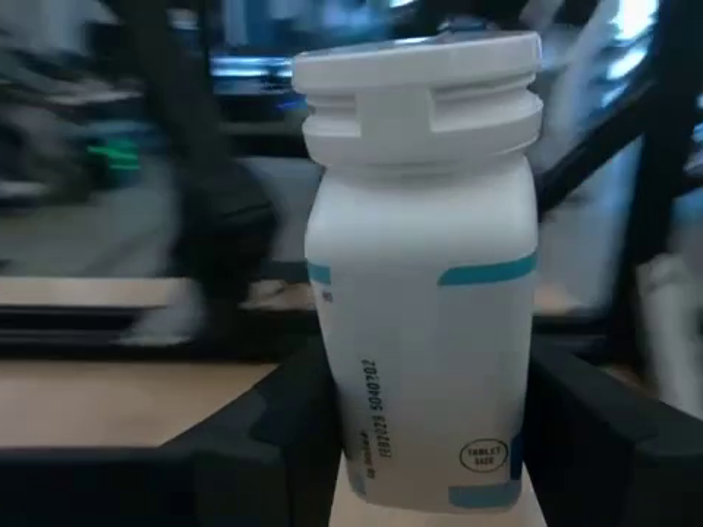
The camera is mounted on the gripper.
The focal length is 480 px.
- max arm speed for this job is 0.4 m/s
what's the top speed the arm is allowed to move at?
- the arm can move at up to 0.4 m/s.
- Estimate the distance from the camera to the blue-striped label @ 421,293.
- 6.9 centimetres
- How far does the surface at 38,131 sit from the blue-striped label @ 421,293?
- 466.4 centimetres
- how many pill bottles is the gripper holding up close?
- just one
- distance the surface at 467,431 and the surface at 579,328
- 41.5 centimetres
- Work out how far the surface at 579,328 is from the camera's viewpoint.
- 44.1 centimetres
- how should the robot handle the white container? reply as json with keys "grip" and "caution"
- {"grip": "hold it by the sides of the body with light, even pressure", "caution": "keep it upright and don't squeeze hard enough to dent it or pop the lid"}
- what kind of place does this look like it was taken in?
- a cluttered indoor workspace or lab
